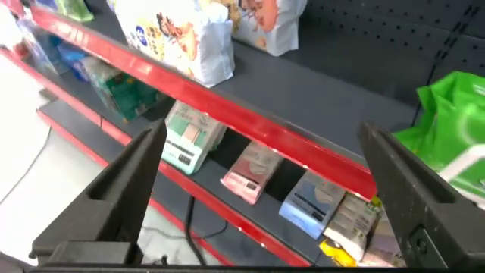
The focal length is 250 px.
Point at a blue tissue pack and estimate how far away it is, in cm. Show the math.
Pixel: (314, 198)
Opposite edges: (291, 191), (331, 215)
Size in pixels = sqrt((331 - 291)^2 + (215 - 191)^2) = 47 px
Physical size: about 11.7 cm
Distance from the camera = focal length * physical size / size in pixels = 250 * 11.7 / 47 = 62.2 cm
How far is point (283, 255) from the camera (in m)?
0.65
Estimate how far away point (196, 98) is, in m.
0.41
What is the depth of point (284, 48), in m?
0.45
